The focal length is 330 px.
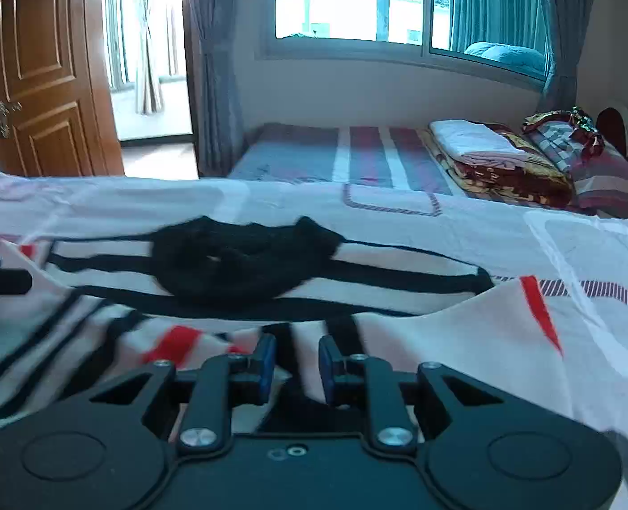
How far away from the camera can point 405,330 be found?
192 mm

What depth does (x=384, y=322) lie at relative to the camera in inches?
7.68

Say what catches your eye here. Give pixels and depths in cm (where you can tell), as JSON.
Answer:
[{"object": "white sheet", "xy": [508, 229], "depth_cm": 31.4}, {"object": "garment", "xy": [396, 269], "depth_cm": 25.0}, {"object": "wooden door", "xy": [43, 72]}]

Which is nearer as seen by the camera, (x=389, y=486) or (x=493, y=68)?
(x=389, y=486)

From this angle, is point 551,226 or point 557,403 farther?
point 551,226

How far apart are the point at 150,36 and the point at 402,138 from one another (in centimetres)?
287.4

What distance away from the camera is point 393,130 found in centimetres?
167.9

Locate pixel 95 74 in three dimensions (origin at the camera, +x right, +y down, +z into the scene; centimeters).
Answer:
(-141.7, -120.8, 160.0)

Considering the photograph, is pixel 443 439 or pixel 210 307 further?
pixel 210 307

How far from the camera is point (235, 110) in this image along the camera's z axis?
1.625m

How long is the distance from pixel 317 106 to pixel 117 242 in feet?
5.318

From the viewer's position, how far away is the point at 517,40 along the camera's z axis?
2.070m

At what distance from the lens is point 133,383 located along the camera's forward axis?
75 millimetres

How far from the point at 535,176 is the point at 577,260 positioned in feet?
3.433

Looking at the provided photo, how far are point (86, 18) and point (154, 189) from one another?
211.9 centimetres

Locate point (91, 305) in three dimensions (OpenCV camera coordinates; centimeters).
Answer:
(-15.9, 3.5, 19.7)

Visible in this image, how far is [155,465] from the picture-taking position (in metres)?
0.046

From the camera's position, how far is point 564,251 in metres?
0.284
